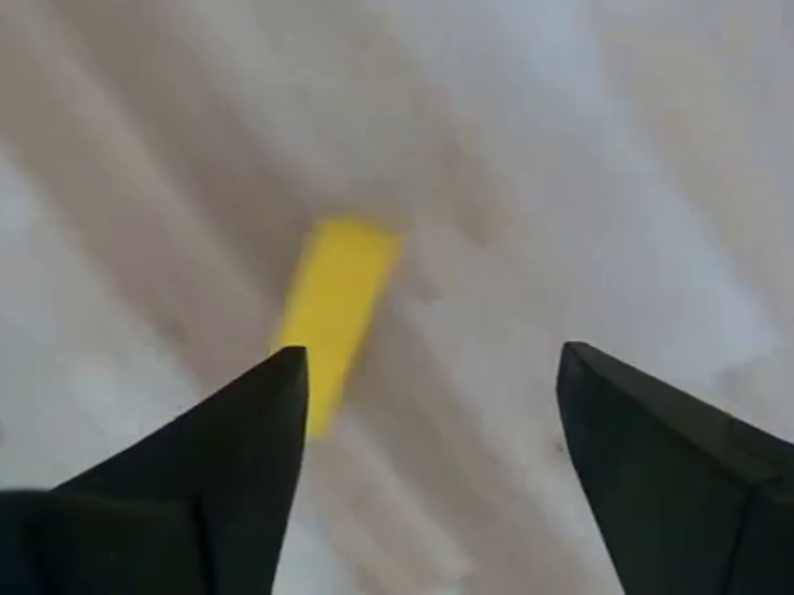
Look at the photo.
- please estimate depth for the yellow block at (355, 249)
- approximately 0.176 metres
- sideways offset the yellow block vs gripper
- 0.018 metres to the left
